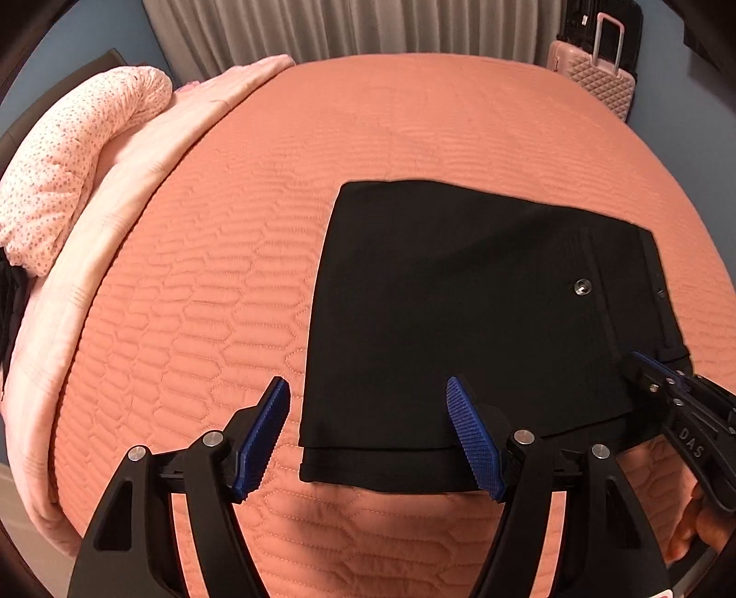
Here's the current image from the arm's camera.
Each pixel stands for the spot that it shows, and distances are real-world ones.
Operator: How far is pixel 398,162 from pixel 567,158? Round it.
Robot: ~33 cm.
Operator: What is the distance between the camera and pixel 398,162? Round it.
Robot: ~38 cm.
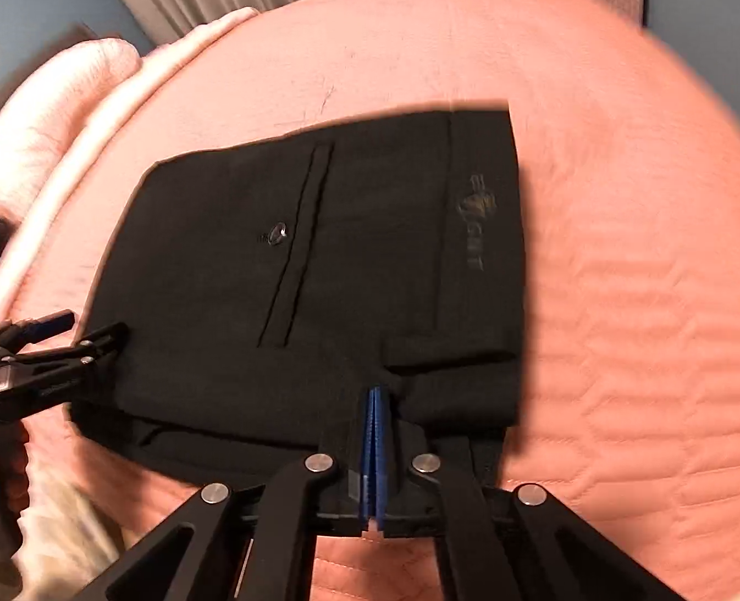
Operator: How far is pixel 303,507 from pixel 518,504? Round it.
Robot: ~5 cm.
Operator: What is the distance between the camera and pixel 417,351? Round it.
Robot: ~12 cm.
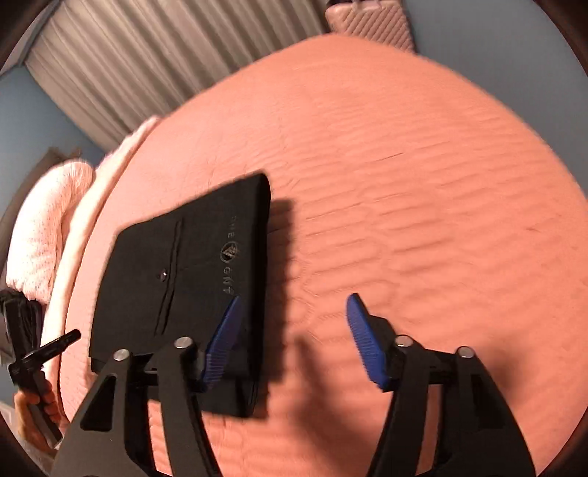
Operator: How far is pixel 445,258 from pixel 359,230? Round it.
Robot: ~7 cm.
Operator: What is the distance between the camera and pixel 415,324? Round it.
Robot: ~13 cm.
